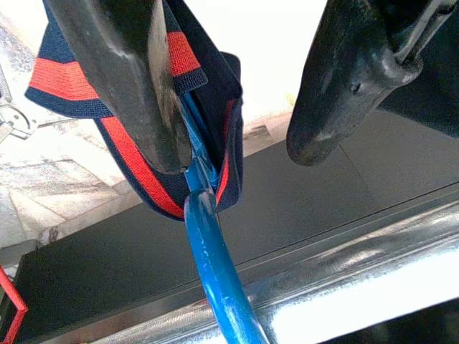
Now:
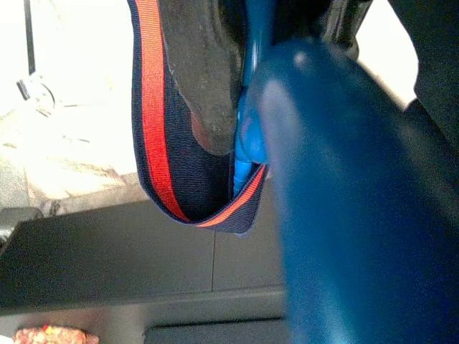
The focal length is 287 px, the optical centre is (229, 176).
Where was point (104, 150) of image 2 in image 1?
[89, 165]
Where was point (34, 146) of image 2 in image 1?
[18, 178]
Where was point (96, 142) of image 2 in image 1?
[79, 159]
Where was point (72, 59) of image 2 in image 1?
hidden
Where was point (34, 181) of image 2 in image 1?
[25, 213]
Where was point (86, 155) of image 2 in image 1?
[72, 174]
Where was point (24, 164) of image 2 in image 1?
[11, 198]
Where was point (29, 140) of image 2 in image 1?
[11, 172]
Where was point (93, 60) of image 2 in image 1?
hidden
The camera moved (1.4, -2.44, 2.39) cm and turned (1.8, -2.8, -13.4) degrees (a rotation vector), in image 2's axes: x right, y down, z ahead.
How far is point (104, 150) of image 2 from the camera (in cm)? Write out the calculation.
Match in image 1: (89, 165)
Lens distortion: small
With the camera's turn undone = (89, 165) rotated by (-1.8, 2.8, 13.4) degrees = (111, 144)
Shift in x = 111 − 104 = 7 px, too small to triangulate
Depth ≈ 101.7 cm
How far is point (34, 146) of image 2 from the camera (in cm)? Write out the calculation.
Match in image 1: (18, 178)
Lens distortion: small
With the camera's turn undone = (18, 178) rotated by (-1.8, 2.8, 13.4) degrees = (43, 141)
Shift in x = 43 − 34 = 9 px, too small to triangulate
Depth ≈ 102.9 cm
